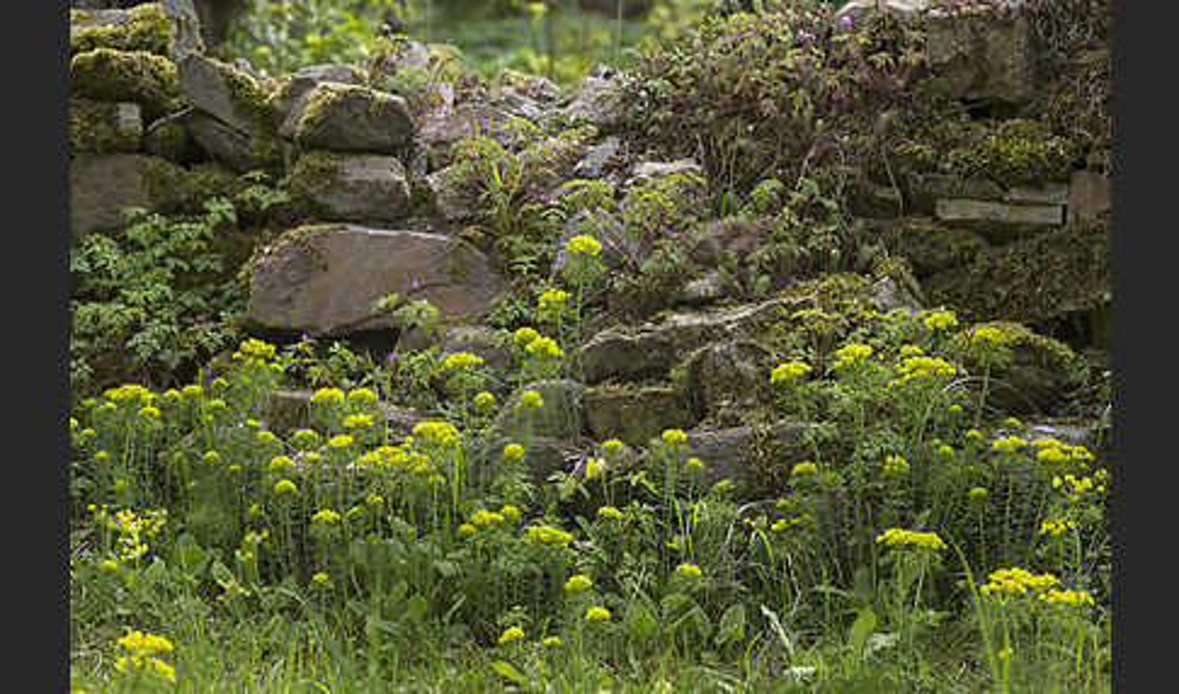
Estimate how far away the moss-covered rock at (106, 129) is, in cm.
569.9
